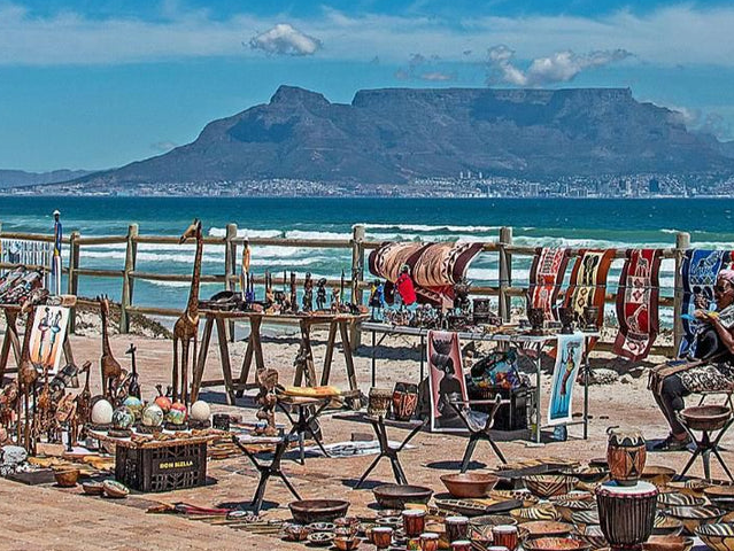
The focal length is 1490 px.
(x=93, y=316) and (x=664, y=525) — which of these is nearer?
(x=664, y=525)

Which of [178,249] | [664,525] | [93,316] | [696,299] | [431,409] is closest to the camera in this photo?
[664,525]

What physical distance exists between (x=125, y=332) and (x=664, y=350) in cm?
763

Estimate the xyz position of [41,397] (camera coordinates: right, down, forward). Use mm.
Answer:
(-2358, 881, 10942)

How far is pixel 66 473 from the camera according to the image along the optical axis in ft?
30.7

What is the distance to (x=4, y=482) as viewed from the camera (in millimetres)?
9525

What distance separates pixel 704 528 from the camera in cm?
756

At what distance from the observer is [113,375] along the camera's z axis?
1200cm

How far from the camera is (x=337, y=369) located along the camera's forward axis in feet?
53.5

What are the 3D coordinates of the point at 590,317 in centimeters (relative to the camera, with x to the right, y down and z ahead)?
(207, 39, 1382)

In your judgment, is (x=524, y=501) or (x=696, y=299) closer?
(x=524, y=501)

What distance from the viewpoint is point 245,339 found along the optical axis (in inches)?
612

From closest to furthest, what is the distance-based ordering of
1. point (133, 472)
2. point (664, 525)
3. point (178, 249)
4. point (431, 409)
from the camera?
1. point (664, 525)
2. point (133, 472)
3. point (431, 409)
4. point (178, 249)

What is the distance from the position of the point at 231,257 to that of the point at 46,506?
9.33 meters

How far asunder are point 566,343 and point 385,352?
20.1ft

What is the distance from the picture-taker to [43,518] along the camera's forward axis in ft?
27.6

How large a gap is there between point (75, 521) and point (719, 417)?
383 cm

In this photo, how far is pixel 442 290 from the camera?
13.4m

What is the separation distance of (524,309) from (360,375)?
2.15m

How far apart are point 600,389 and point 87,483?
6.82m

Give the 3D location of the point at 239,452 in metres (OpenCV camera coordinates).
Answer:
(-0.92, 1.27, 10.86)

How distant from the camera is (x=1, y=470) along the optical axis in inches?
384

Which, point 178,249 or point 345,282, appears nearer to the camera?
point 345,282
